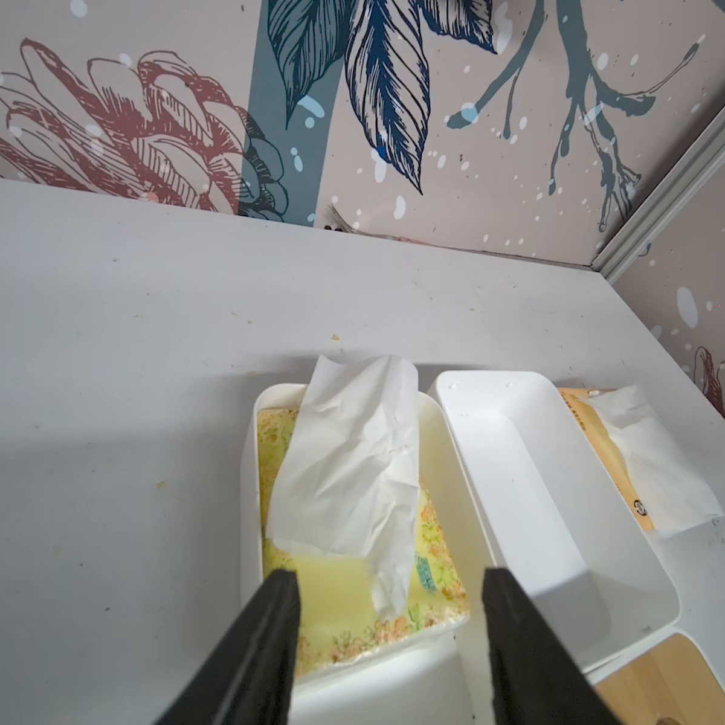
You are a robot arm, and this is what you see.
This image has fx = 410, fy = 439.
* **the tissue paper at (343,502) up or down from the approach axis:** down
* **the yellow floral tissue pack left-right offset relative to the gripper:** left 2 cm
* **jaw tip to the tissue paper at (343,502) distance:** 11 cm
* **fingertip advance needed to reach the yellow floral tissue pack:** 5 cm
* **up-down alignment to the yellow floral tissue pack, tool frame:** down 10 cm
